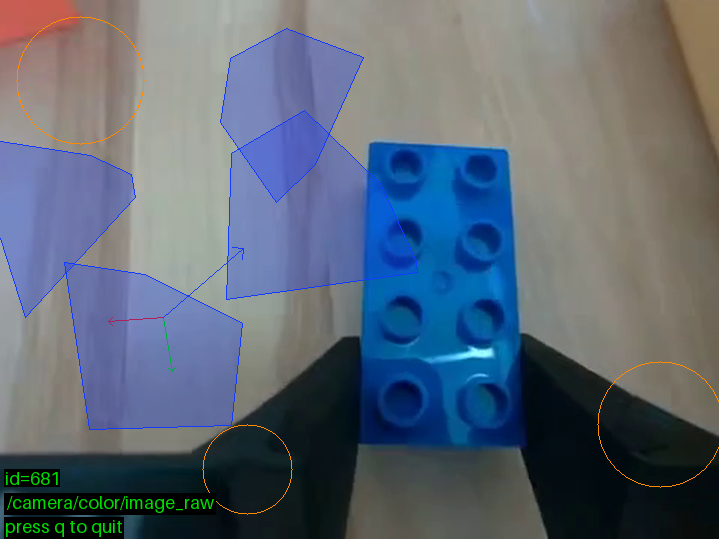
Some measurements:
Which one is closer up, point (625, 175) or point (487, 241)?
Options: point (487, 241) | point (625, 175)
point (487, 241)
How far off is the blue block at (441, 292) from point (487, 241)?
1.5 cm.
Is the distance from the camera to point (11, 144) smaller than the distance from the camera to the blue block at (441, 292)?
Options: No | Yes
No
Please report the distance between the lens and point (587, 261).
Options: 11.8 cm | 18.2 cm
11.8 cm
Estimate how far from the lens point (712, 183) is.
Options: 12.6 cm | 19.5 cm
12.6 cm
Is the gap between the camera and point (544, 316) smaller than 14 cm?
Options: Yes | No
Yes
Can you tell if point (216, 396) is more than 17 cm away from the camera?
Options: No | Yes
No
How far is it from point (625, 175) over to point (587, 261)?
2.9 cm.
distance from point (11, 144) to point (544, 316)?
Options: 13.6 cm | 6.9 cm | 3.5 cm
13.6 cm
